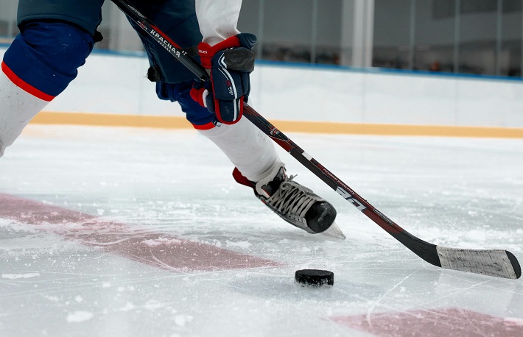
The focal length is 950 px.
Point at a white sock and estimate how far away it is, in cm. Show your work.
Pixel: (245, 148)
Opposite edges: (215, 126), (273, 168)
Apparent span = sqrt((273 - 215)^2 + (168 - 126)^2) = 72 px
Real span ≈ 18.6 cm
Distance = focal length * real span / apparent span = 950 * 18.6 / 72 = 245.4 cm
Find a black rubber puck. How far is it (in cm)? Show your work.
Pixel: (314, 277)
Opposite edges: (294, 277), (334, 278)
Apparent span = sqrt((334 - 294)^2 + (278 - 277)^2) = 40 px
Real span ≈ 7.6 cm
Distance = focal length * real span / apparent span = 950 * 7.6 / 40 = 180.5 cm
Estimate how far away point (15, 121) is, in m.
2.17
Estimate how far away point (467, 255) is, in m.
2.02
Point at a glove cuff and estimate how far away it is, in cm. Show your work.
Pixel: (225, 45)
Opposite edges: (199, 56), (255, 36)
Apparent span = sqrt((255 - 199)^2 + (56 - 36)^2) = 59 px
Real span ≈ 13.2 cm
Distance = focal length * real span / apparent span = 950 * 13.2 / 59 = 212.5 cm
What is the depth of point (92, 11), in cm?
217.4
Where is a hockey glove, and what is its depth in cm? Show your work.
Pixel: (226, 76)
Opposite edges: (217, 119), (235, 35)
Apparent span = sqrt((235 - 217)^2 + (119 - 35)^2) = 86 px
Real span ≈ 19.2 cm
Distance = focal length * real span / apparent span = 950 * 19.2 / 86 = 212.1 cm
